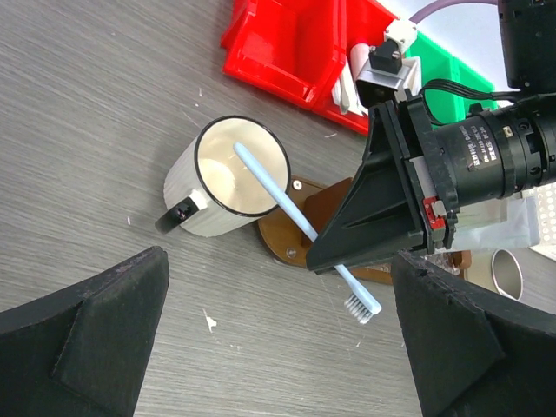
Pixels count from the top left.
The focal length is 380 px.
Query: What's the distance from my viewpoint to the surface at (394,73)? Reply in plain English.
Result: Looks like 279 mm.
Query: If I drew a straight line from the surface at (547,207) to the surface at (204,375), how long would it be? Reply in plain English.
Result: Somewhere around 729 mm.
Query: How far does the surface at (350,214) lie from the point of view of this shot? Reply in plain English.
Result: Estimated at 253 mm.
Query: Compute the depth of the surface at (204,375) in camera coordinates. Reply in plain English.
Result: About 342 mm from the camera.
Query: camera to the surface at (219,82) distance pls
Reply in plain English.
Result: I'd estimate 434 mm.
